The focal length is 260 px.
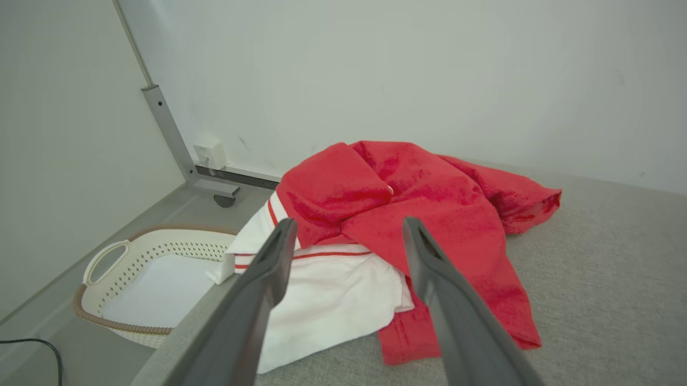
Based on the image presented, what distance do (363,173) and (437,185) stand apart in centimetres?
6.5

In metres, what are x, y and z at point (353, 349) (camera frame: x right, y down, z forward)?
(0.007, 0.095, 0.172)

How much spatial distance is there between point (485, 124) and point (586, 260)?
42.3 centimetres

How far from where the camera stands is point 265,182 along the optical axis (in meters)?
0.929

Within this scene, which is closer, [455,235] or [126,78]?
[455,235]

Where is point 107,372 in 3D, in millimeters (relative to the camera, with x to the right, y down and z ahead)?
(-463, 333, 491)

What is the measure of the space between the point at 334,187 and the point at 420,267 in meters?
0.156

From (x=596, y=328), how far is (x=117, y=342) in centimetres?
77.5

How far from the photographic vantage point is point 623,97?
0.439 meters

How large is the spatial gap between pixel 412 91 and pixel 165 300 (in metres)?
0.692

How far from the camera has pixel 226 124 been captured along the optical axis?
822 millimetres

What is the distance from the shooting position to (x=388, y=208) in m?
0.224

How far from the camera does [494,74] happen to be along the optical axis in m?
0.496

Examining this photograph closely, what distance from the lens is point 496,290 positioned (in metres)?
0.166

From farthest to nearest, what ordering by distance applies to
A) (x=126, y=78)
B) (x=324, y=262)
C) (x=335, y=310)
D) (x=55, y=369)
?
1. (x=126, y=78)
2. (x=55, y=369)
3. (x=324, y=262)
4. (x=335, y=310)

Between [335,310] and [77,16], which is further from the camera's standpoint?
[77,16]

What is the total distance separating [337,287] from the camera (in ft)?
0.666

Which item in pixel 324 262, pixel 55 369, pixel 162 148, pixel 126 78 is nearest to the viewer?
pixel 324 262

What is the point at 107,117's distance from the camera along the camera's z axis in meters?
0.608

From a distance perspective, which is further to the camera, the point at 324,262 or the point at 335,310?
the point at 324,262

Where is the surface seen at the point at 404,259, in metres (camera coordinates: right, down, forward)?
(0.044, 0.039, 0.188)

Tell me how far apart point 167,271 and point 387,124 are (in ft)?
2.049

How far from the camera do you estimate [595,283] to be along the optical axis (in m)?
0.186
